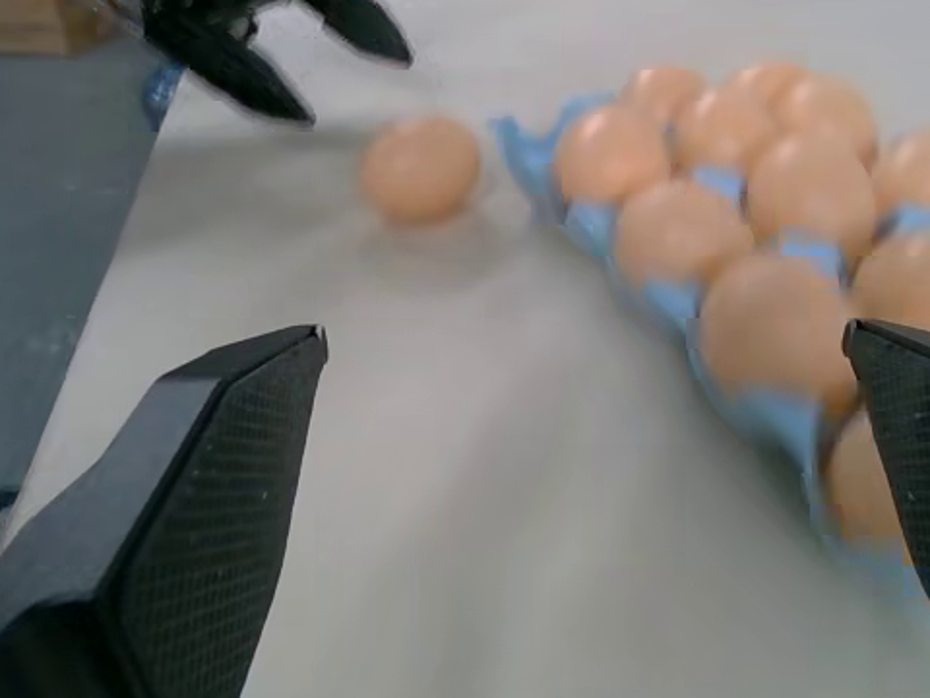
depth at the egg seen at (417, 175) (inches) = 11
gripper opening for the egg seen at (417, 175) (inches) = 2
